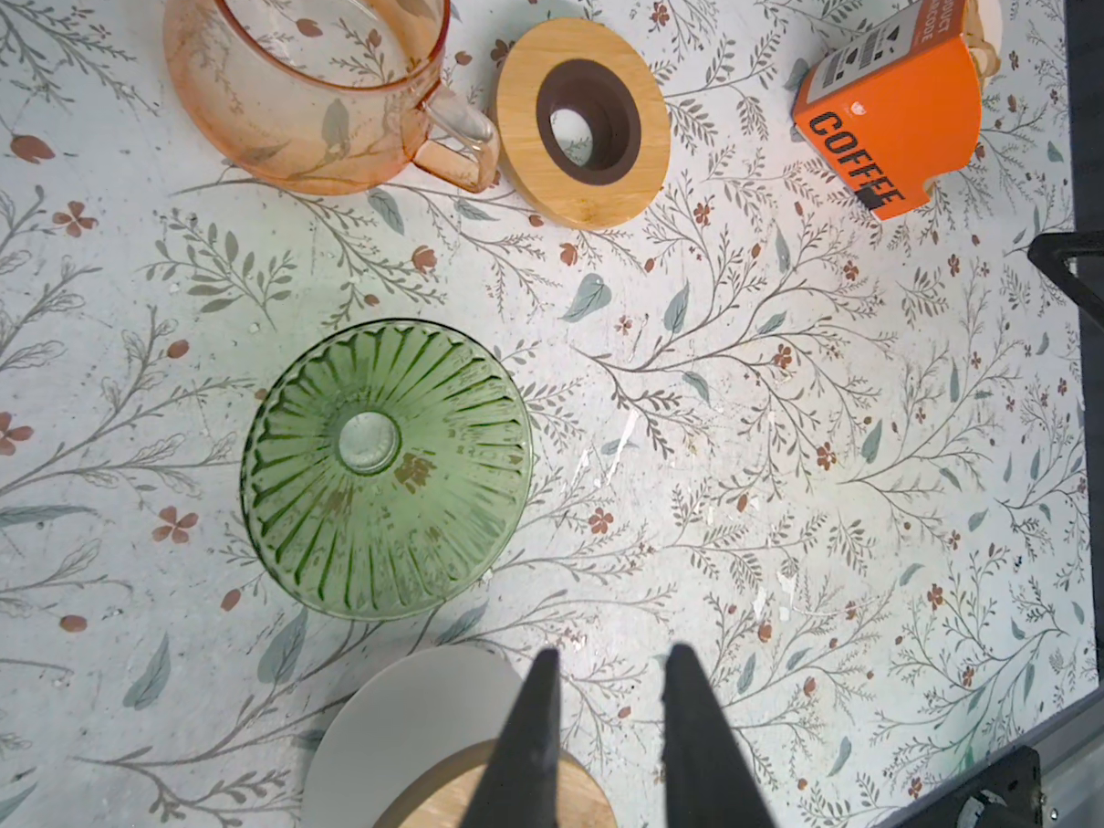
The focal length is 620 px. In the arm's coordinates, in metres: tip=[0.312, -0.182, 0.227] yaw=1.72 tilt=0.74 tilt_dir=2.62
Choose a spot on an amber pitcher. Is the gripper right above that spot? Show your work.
Amber pitcher: at (304, 32)
Spot straight below the gripper: (379, 503)
Offset right in the image: about -0.035 m
Offset up in the image: about 0.191 m
Image right, in the arm's axes = (cos(yaw), sin(yaw)) = (cos(1.72), sin(1.72)) = (-0.149, 0.989)
Image up, in the arm's axes = (-sin(yaw), cos(yaw)) = (-0.989, -0.149)
Move = offset right * image right + offset up * image up = -0.035 * (-0.149, 0.989) + 0.191 * (-0.989, -0.149) = (-0.184, -0.063) m
Goal = tip + move = (0.312, -0.182) + (-0.184, -0.063) = (0.128, -0.245) m
Distance to move = sqrt((-0.184)^2 + (-0.063)^2) = 0.194 m
Lined up (within 0.02 m)? 0.194 >= 0.02, so no
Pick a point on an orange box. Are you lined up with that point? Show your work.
Orange box: at (888, 105)
Spot straight below the gripper: (379, 503)
Offset right in the image: about 0.283 m
Offset up in the image: about 0.207 m
Image right, in the arm's axes = (cos(yaw), sin(yaw)) = (cos(1.72), sin(1.72)) = (-0.149, 0.989)
Image up, in the arm's axes = (-sin(yaw), cos(yaw)) = (-0.989, -0.149)
Move = offset right * image right + offset up * image up = 0.283 * (-0.149, 0.989) + 0.207 * (-0.989, -0.149) = (-0.247, 0.249) m
Goal = tip + move = (0.312, -0.182) + (-0.247, 0.249) = (0.065, 0.067) m
Distance to move = sqrt((-0.247)^2 + 0.249^2) = 0.351 m
Lined up (within 0.02 m)? 0.351 >= 0.02, so no
